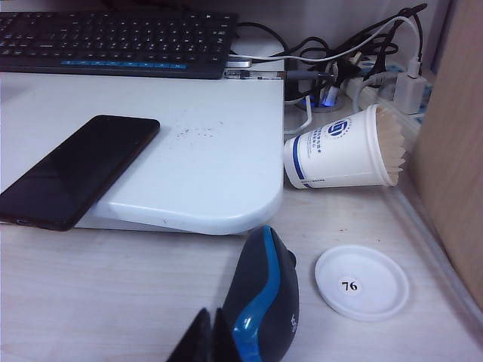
**Question:** After a horizontal flip of the picture, which one should I tell a viewer is the leftmost, the white cup located at column 336, row 154 or the phone located at column 50, row 197?
a. the white cup
b. the phone
**Answer:** a. the white cup

**Question:** If a robot mixed up left and right and fetched what it thought was the right one of the white cup located at column 336, row 154 and the phone located at column 50, row 197 in this image, which would it bring, the white cup located at column 336, row 154 or the phone located at column 50, row 197?
a. the phone
b. the white cup
**Answer:** a. the phone

**Question:** In photo terms, if a rope tied to the white round lid located at column 363, row 284 is pulled leftwards, does the white round lid located at column 363, row 284 move away from the centre or toward the centre?
a. toward the centre
b. away from the centre
**Answer:** a. toward the centre

